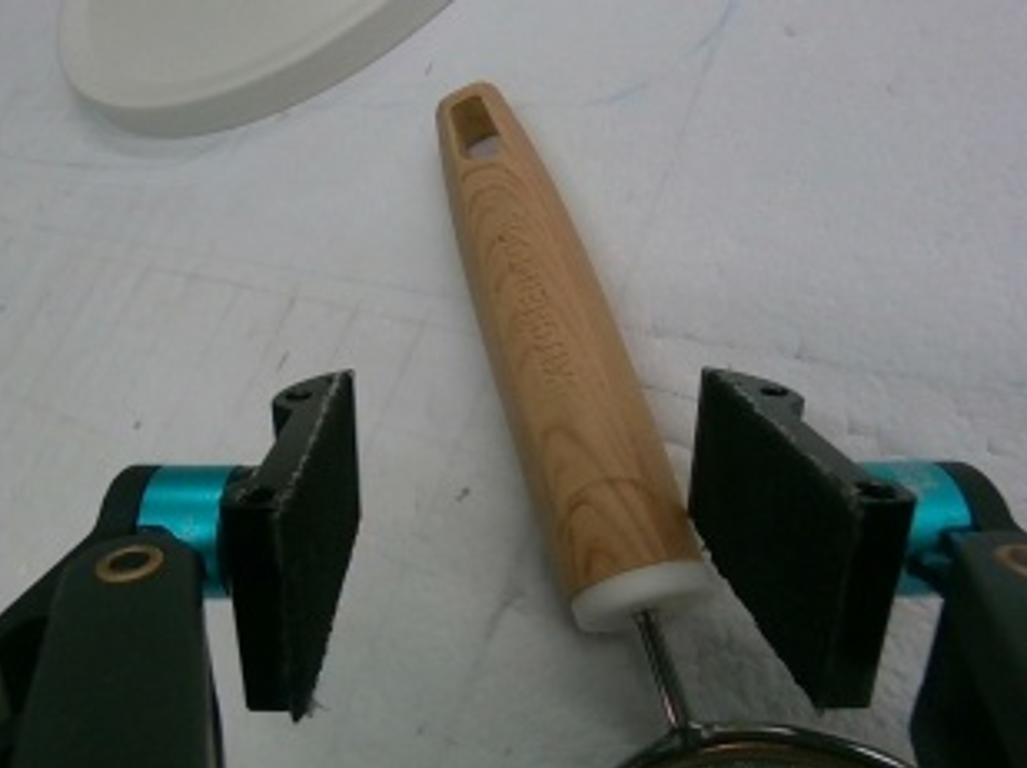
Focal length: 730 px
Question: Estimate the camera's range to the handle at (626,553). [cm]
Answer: 10.5 centimetres

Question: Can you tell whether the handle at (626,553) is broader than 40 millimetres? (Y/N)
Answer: N

